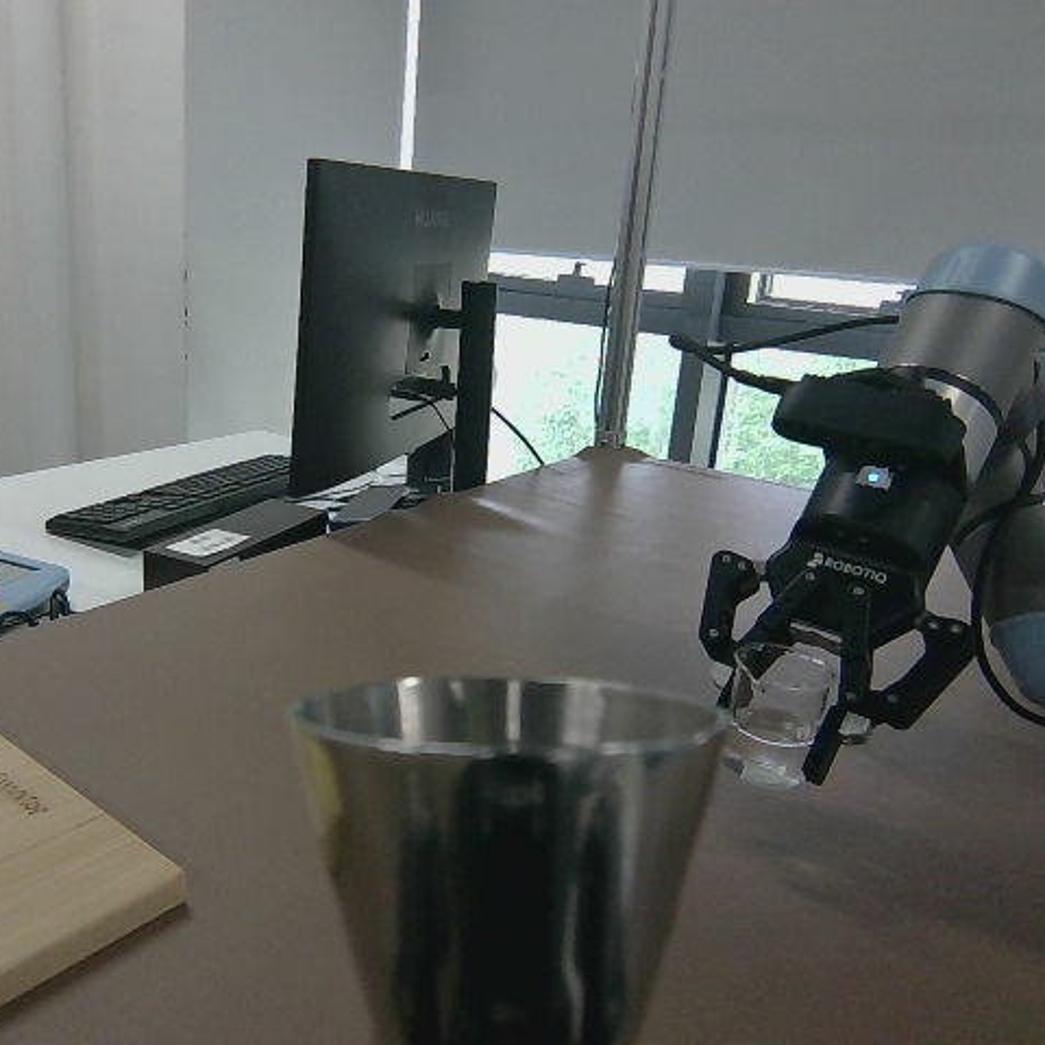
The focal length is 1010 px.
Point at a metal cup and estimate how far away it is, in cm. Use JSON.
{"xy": [506, 821], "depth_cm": 16.4}
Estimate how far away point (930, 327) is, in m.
0.551
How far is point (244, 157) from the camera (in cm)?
237.8
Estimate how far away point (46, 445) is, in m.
2.584
